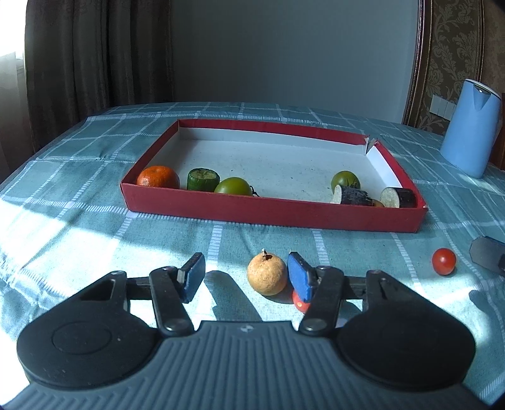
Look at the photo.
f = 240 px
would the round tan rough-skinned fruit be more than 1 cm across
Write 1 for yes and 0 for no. 1
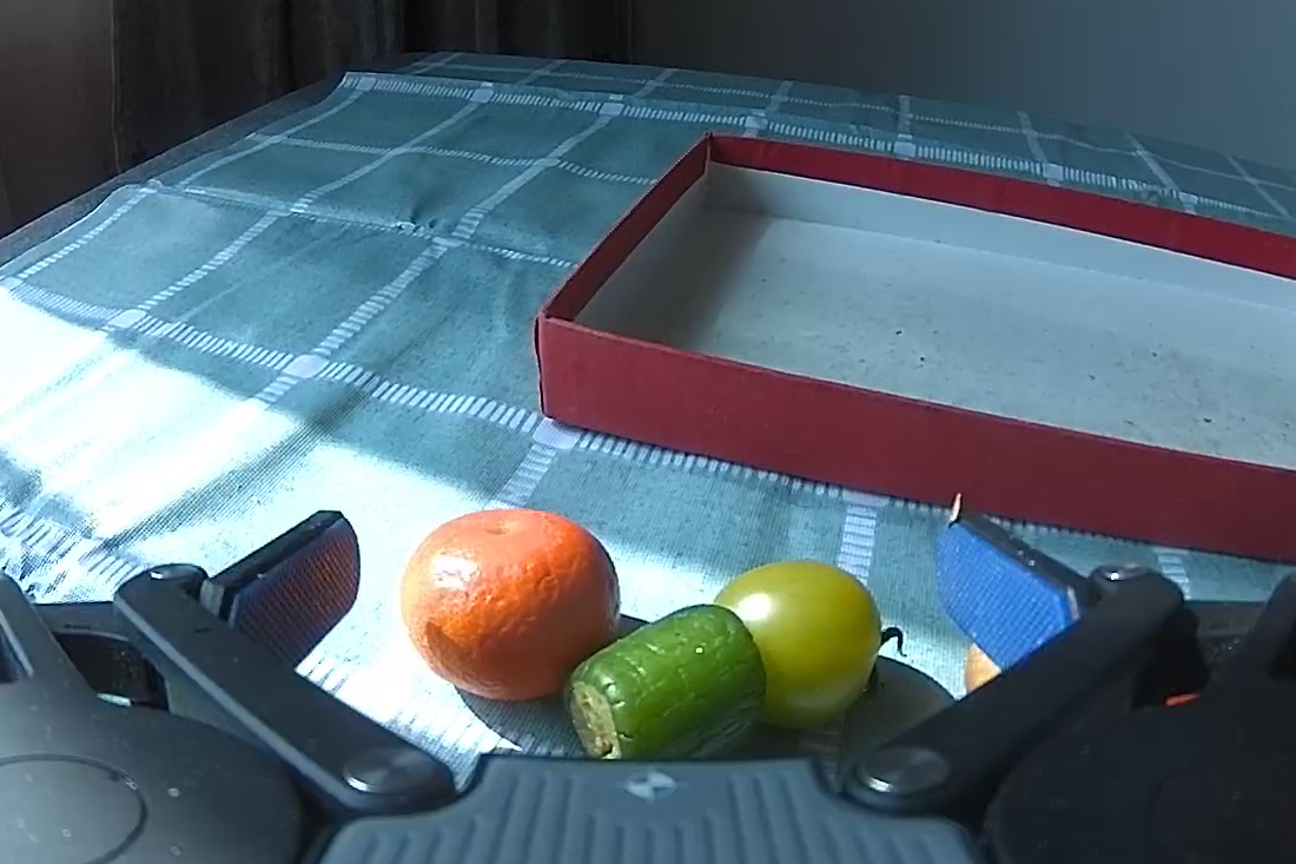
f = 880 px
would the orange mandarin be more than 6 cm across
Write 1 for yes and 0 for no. 0
